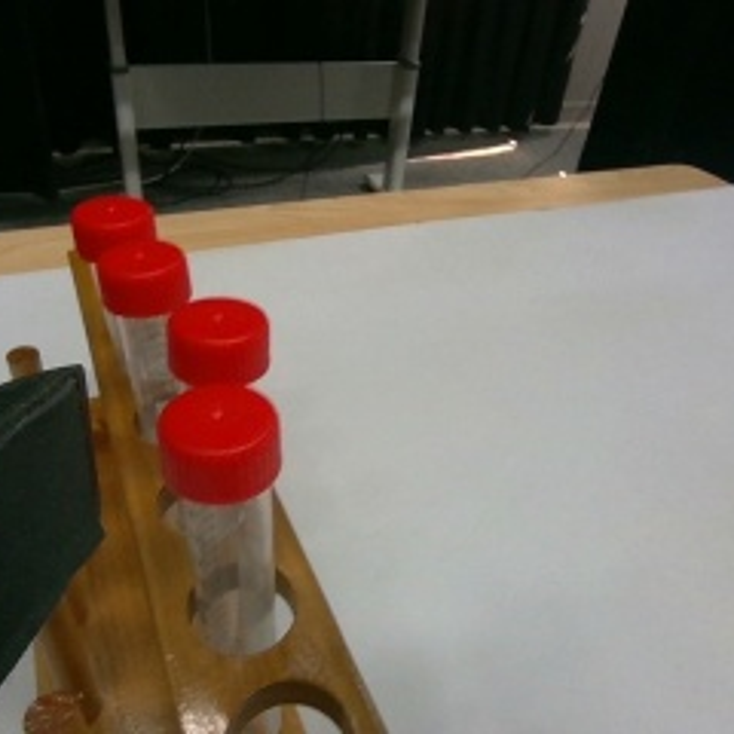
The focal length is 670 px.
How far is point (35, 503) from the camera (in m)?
0.073
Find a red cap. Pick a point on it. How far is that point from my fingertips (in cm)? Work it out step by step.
Where the fingertips would meet: at (414, 412), depth ~ 11.4 cm
Red cap: at (221, 426), depth ~ 11.1 cm
Ahead = object depth - fingertip depth = 11.1 - 11.4 = -0.3 cm
Right of the fingertips ~ -3.2 cm
Down from the fingertips ~ 0.2 cm
Distance = sqrt(ahead**2 + right**2 + down**2) = sqrt((-0.3)**2 + (-3.2)**2 + 0.2**2) = 3.2 cm
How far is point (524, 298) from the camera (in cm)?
41.9
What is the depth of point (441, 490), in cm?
28.3
